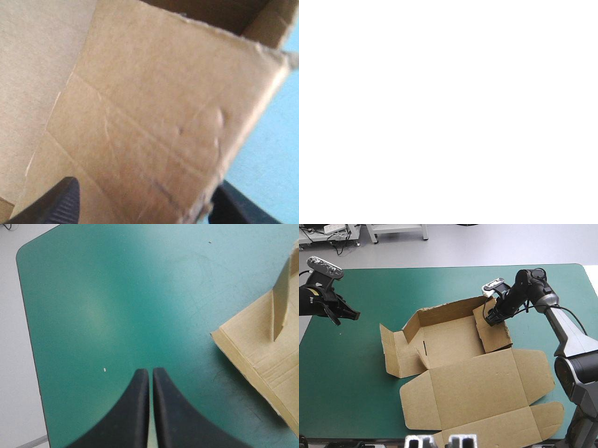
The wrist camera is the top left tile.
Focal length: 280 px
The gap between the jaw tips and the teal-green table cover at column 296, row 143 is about 0.141 m.
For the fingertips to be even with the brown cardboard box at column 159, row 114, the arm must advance 0.016 m.
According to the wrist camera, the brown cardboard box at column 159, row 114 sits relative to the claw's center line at 0.033 m up.
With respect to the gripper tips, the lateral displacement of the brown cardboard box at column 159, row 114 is 0.007 m right.
